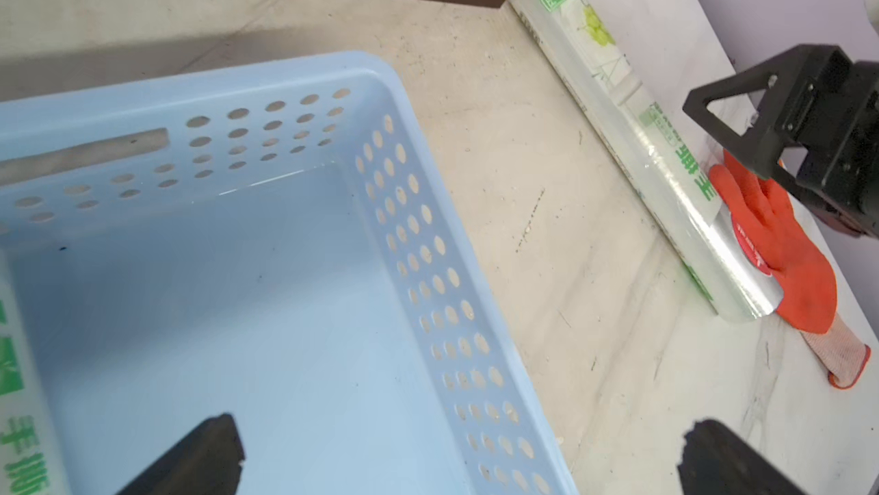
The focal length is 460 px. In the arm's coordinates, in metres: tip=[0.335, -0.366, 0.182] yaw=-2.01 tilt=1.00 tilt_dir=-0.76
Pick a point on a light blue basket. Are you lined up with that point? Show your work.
Light blue basket: at (247, 268)
Where the gripper would land if lowered vertically: (323, 437)
Error right in the picture ≈ -0.047 m
Error up in the picture ≈ 0.070 m
Picture right, in the arm's axes = (cos(yaw), sin(yaw)) = (cos(-2.01), sin(-2.01)) = (-0.425, -0.905)
Picture up, in the arm's axes = (-sin(yaw), cos(yaw)) = (0.905, -0.425)
Move = error right × picture right + error up × picture up = -0.047 × (-0.425, -0.905) + 0.070 × (0.905, -0.425) = (0.083, 0.013) m
Target = tip + move = (0.335, -0.366) + (0.083, 0.013) = (0.418, -0.353) m
Length of the move = √(0.083² + 0.013²) = 0.084 m
Lined up (within 0.02 m)? 0.084 ≥ 0.02, so no
